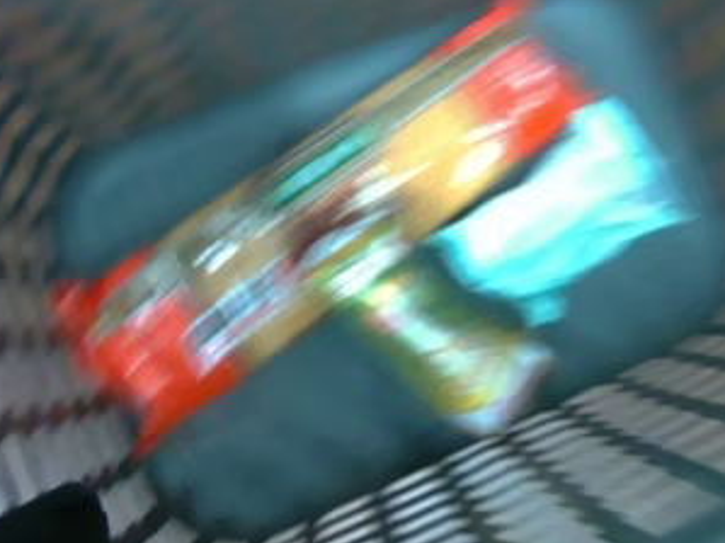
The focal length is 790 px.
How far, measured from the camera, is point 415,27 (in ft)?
1.448

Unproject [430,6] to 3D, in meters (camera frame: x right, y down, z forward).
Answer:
(0.037, -0.143, 0.422)

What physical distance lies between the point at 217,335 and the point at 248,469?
0.076m

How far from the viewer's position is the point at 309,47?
0.428 meters

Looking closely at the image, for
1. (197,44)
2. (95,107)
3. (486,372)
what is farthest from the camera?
(486,372)

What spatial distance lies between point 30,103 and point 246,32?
10.5cm

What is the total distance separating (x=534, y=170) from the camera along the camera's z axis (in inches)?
18.32

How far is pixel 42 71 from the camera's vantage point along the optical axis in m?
0.379

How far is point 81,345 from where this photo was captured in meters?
0.450

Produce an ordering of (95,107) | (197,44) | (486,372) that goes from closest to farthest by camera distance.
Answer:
1. (197,44)
2. (95,107)
3. (486,372)

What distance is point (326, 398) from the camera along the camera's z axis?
1.523 ft

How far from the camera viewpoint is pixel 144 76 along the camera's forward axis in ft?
1.336

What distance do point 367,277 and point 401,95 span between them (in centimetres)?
10.9

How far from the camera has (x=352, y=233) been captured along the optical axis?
0.460 metres

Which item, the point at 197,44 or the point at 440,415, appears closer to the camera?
the point at 197,44

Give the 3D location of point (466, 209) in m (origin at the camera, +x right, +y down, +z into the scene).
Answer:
(0.062, -0.037, 0.463)

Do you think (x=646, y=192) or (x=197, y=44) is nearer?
(x=197, y=44)

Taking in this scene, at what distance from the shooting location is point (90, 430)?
0.427 metres

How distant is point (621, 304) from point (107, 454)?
29.6 cm

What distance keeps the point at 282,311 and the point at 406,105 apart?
139mm

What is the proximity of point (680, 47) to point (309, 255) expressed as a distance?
0.239 meters

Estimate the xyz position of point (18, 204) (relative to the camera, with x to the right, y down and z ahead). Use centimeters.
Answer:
(-17.0, -3.4, 43.3)

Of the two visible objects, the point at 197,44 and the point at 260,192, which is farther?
the point at 260,192
